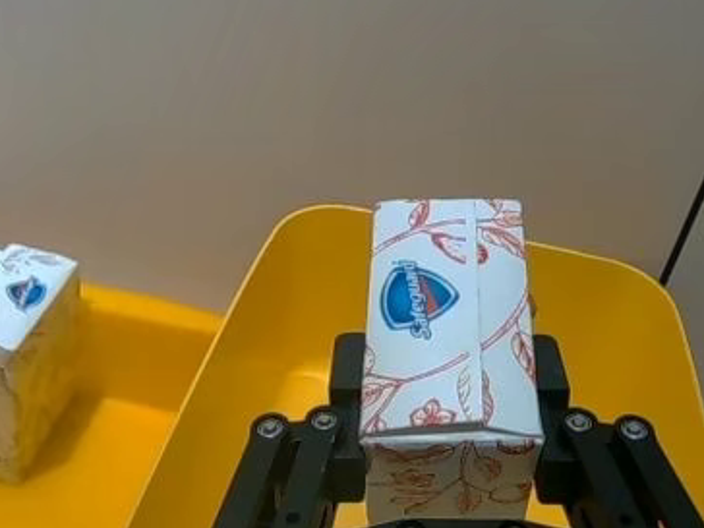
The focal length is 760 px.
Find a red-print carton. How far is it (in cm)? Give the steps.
Location: (449, 395)
Opposite edges: (365, 361), (532, 356)
Apparent size = sqrt((532 - 365)**2 + (361 - 356)**2) = 167 px
Physical size ~ 3.3 cm
Depth = focal length * physical size / apparent size = 760 * 3.3 / 167 = 15.0 cm
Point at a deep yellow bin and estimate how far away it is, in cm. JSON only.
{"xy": [614, 322], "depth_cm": 39.7}
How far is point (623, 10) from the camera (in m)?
0.315
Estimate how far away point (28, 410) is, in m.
0.347
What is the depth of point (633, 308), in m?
0.388
